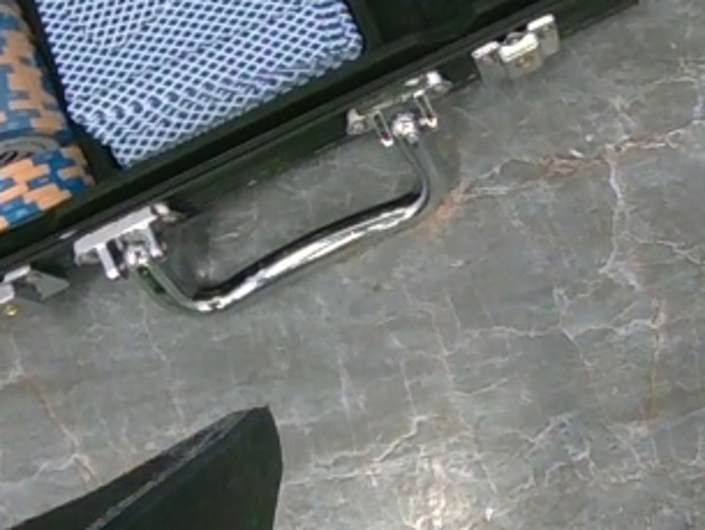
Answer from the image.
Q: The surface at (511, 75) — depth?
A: 32.0 cm.
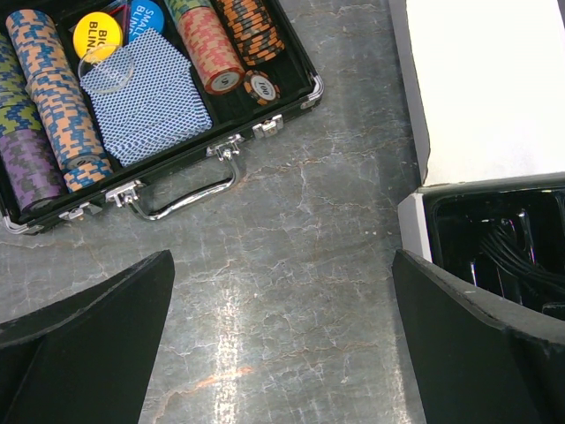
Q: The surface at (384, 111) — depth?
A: 36.9 cm.
